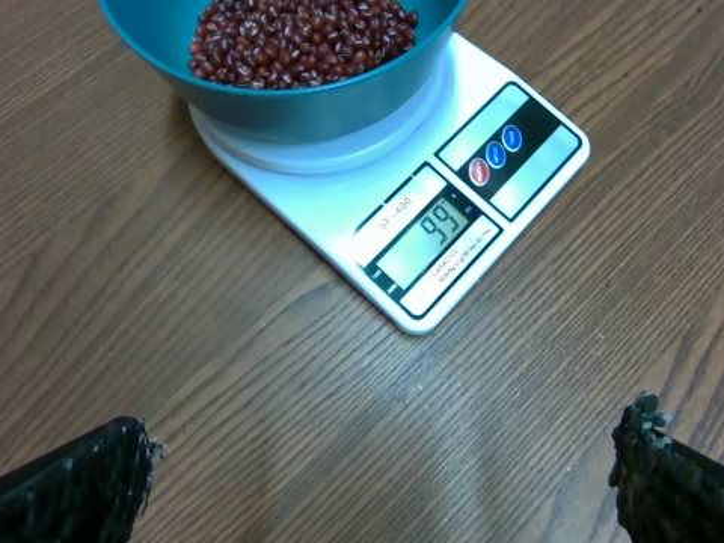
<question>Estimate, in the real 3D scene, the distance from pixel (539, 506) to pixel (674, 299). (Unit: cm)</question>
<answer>13.0 centimetres.</answer>
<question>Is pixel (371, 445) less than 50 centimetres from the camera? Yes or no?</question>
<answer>Yes.</answer>
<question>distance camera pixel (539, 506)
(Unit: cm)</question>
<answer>22.5 centimetres.</answer>
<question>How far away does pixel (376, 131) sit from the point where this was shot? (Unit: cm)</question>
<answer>23.9 centimetres.</answer>
